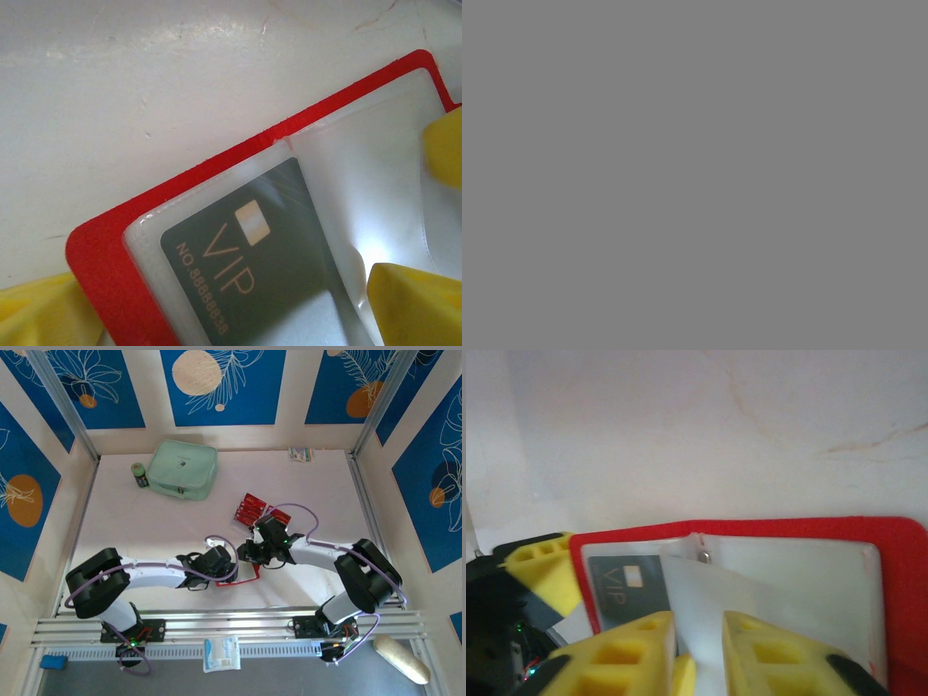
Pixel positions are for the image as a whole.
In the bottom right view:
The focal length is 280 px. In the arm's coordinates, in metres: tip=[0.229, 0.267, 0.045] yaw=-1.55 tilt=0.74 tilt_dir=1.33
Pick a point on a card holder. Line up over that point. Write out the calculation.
Card holder: pixel (899, 587)
Spot straight below the gripper: (753, 586)
Error right in the picture ~ 0.048 m
Error up in the picture ~ 0.018 m
Picture right, in the arm's axes = (cos(yaw), sin(yaw)) = (cos(-1.55), sin(-1.55)) = (0.021, -1.000)
Picture up, in the arm's axes = (-sin(yaw), cos(yaw)) = (1.000, 0.021)
Move = error right * picture right + error up * picture up = 0.048 * (0.021, -1.000) + 0.018 * (1.000, 0.021) = (0.019, -0.048) m
Target = tip + move = (0.229, 0.267) + (0.019, -0.048) = (0.248, 0.219) m
Distance to move = sqrt(0.019**2 + (-0.048)**2) = 0.052 m
Already lined up (within 0.02 m)? 0.052 >= 0.02, so no
